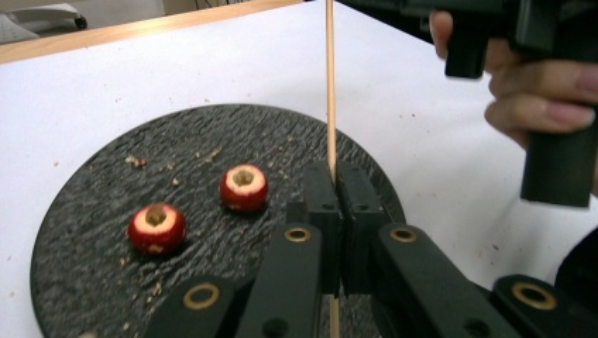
depth of the red cored fruit at x=243, y=182 -> 0.199 meters.
How wide should I open the fingers to get around the red cored fruit at x=243, y=182? -> 0.029 meters.
